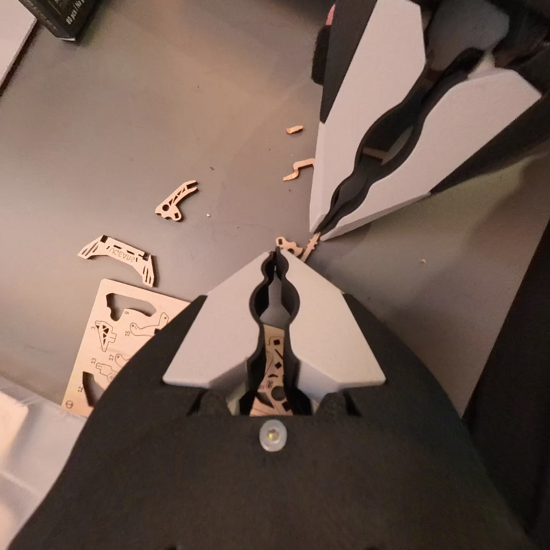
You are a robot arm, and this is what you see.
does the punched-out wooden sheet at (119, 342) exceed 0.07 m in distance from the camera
Yep.
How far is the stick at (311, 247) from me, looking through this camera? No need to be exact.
0.16 m.
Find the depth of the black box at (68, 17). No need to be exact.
0.16 m.
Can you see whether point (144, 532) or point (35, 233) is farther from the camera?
Point (35, 233).
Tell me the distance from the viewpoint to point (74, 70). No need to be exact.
0.17 m.
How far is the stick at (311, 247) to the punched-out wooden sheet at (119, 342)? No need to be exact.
0.14 m.
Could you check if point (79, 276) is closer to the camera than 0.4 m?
Yep.
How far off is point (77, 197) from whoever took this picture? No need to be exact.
0.17 m.
